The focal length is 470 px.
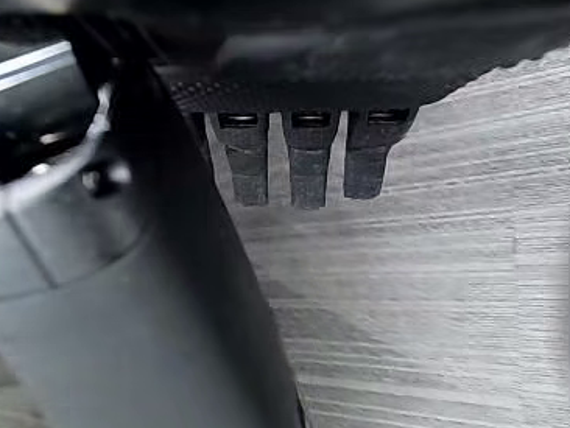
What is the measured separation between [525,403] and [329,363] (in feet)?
0.797

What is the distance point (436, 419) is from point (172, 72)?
604 millimetres

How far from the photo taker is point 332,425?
63.1cm

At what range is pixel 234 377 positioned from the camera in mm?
59

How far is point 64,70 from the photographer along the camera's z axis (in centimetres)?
4.9

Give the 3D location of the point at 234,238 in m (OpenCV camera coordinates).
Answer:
(-0.007, 0.004, 0.063)

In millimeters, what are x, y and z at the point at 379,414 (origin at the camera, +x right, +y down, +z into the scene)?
(122, 264, 603)

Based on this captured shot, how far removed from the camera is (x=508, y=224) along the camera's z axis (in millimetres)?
559

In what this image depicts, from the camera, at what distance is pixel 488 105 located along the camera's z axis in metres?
0.588

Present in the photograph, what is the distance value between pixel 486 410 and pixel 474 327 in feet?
0.314

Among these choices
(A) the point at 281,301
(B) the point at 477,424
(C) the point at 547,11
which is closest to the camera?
(C) the point at 547,11

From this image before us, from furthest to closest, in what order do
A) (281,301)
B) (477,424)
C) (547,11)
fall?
(281,301), (477,424), (547,11)

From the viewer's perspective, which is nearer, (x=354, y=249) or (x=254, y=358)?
(x=254, y=358)

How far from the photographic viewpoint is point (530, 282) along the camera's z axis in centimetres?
53.9

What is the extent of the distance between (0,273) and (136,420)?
0.026 m

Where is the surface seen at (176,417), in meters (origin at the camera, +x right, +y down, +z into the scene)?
(-0.014, 0.026, 0.059)

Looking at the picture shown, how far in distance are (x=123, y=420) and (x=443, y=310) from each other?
0.574 m

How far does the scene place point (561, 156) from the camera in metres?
0.541

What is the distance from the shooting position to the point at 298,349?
0.672 metres

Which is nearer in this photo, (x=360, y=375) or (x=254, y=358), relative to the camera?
(x=254, y=358)

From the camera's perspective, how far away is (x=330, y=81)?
91 millimetres

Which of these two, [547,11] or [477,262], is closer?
[547,11]

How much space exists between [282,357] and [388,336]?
1.878 ft
